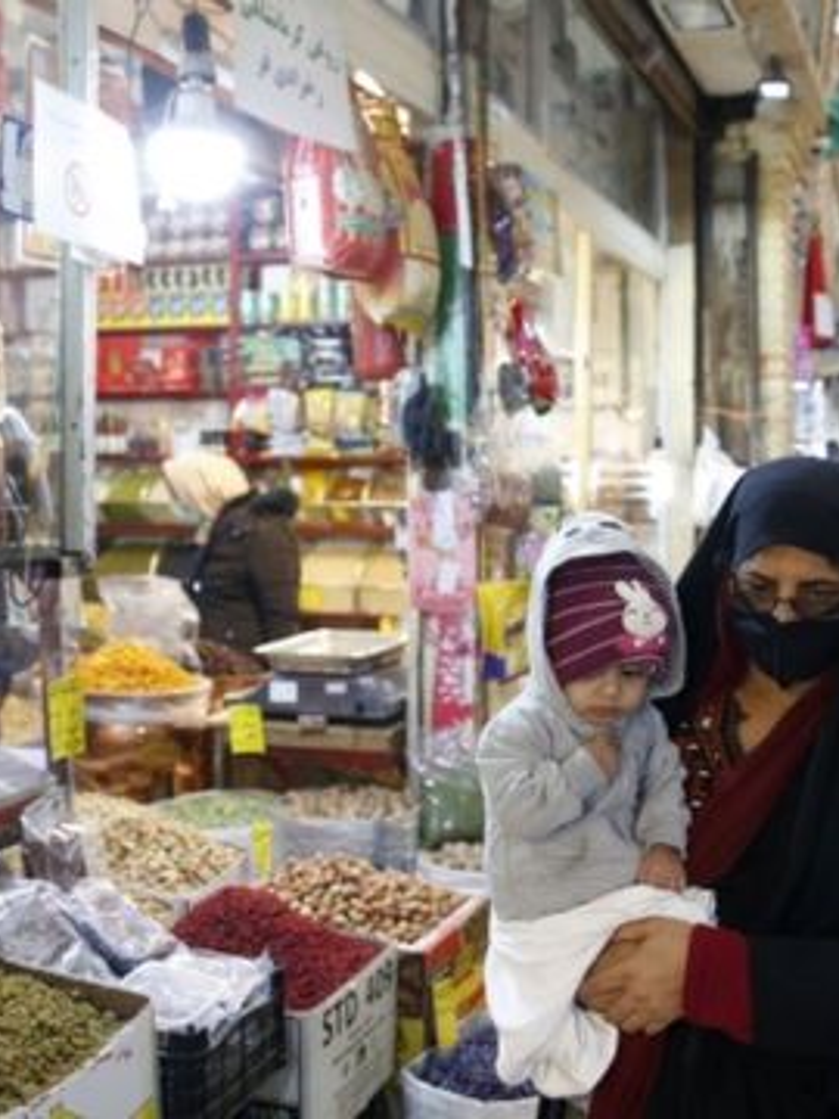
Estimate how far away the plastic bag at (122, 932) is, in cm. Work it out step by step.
Opposite edges: (73, 885), (163, 957)
True size ≈ 21.2 cm
Size in pixels = √((163 - 73)² + (957 - 885)²) = 115 px
Focal length ≈ 1200 px
Distance from the camera = focal length × true size / size in pixels = 1200 × 21.2 / 115 = 221.2 cm
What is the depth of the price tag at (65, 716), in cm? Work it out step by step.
Opposite edges: (65, 673), (67, 760)
True size ≈ 17.0 cm
Size in pixels = √((67 - 65)² + (760 - 673)²) = 87 px
Distance from the camera = focal length × true size / size in pixels = 1200 × 17.0 / 87 = 234.5 cm
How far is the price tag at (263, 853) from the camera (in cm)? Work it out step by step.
Opposite edges: (263, 820), (264, 879)
True size ≈ 15.9 cm
Size in pixels = √((264 - 263)² + (879 - 820)²) = 59 px
Distance from the camera = focal length × true size / size in pixels = 1200 × 15.9 / 59 = 323.4 cm
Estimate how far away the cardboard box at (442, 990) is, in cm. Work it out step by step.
Opposite edges: (481, 898), (401, 1064)
True size ≈ 41.1 cm
Size in pixels = √((481 - 401)² + (1064 - 898)²) = 184 px
Distance from the camera = focal length × true size / size in pixels = 1200 × 41.1 / 184 = 268.0 cm
